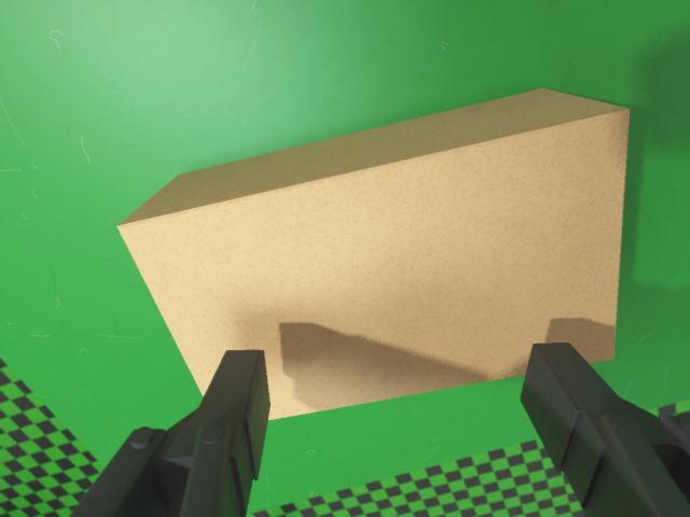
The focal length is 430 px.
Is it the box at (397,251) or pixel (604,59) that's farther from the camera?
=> That would be pixel (604,59).
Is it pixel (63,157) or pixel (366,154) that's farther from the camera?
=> That would be pixel (63,157).
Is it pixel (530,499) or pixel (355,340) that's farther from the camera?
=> That would be pixel (530,499).
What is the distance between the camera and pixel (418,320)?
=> Estimated at 5.6 in.
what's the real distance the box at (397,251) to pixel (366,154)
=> ~1.3 in
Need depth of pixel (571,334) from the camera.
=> Somewhere near 5.8 in.
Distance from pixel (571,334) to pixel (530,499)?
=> About 64.0 in, straight-line.
